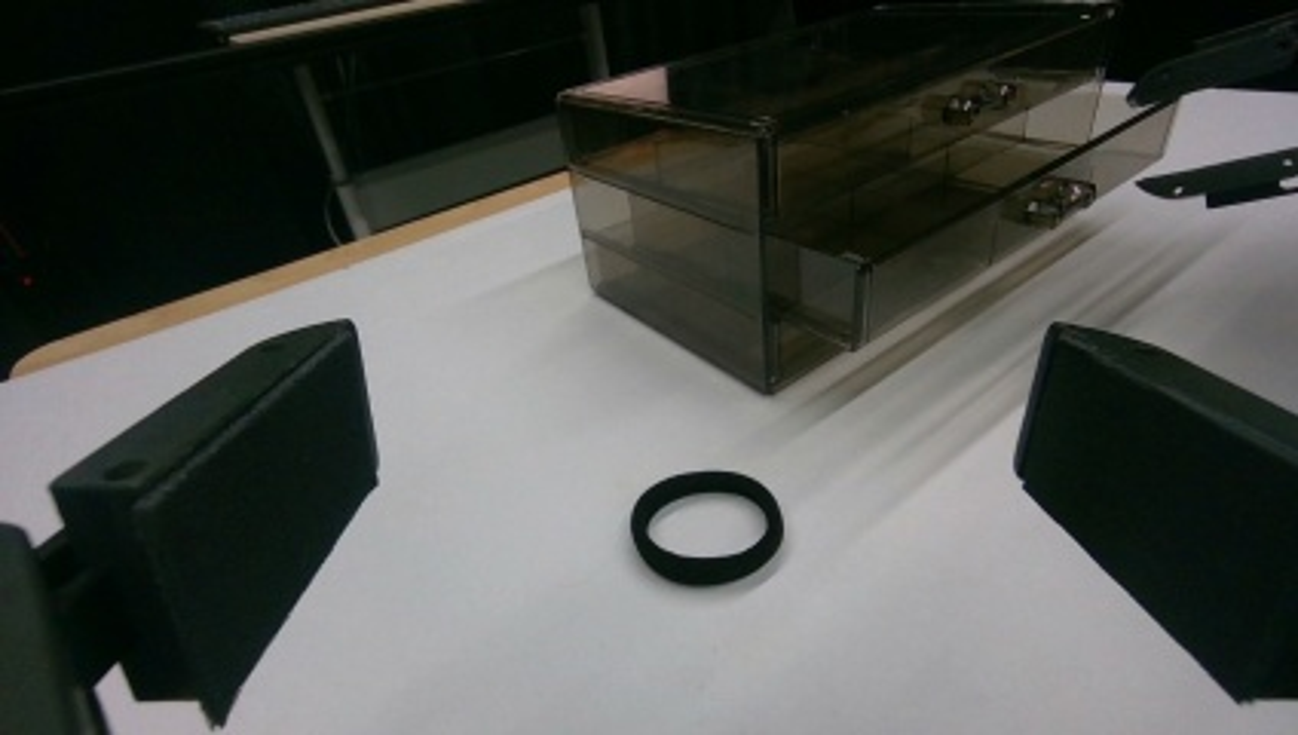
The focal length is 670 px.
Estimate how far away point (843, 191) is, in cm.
24.1
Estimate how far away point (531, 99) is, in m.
2.061
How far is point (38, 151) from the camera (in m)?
1.455
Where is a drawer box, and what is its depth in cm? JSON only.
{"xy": [821, 166], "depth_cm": 23.0}
